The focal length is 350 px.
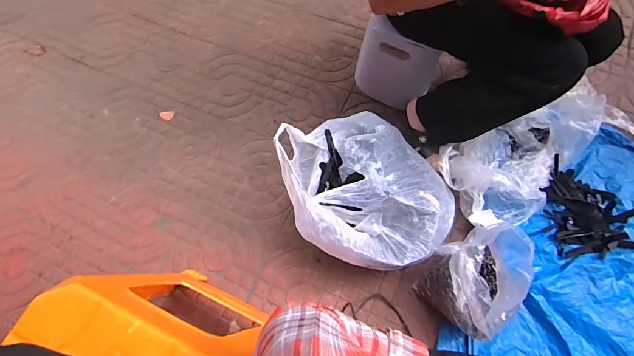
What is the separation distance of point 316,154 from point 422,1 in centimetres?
40.0

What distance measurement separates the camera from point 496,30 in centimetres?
72.6

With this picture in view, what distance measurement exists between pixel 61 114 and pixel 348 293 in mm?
1069

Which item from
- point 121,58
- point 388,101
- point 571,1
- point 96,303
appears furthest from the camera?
point 121,58

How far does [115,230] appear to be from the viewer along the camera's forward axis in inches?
39.58

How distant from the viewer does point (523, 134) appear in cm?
102.2

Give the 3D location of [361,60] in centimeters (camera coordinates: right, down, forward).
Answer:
(13.2, -35.1, 105.6)

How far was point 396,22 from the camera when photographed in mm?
884

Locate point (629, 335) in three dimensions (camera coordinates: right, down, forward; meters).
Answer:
(0.769, 0.388, 0.867)

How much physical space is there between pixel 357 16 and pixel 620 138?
918 mm

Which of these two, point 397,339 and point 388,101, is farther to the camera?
point 388,101

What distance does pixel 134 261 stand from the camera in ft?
3.14

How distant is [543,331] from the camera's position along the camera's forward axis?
34.48 inches

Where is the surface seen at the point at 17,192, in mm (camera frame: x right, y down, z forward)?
(-904, 45, 1074)

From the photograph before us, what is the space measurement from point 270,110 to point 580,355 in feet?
3.42

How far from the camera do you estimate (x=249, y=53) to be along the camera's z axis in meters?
1.21

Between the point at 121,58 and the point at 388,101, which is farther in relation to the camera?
the point at 121,58

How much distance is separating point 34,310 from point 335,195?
51.4 centimetres

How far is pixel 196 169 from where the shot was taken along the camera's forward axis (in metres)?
1.06

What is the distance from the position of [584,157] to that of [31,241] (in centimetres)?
160.4

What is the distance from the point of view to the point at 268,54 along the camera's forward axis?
3.961 feet

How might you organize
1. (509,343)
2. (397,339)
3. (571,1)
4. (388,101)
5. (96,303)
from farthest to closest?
1. (388,101)
2. (509,343)
3. (571,1)
4. (96,303)
5. (397,339)

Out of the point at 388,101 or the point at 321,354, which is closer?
the point at 321,354
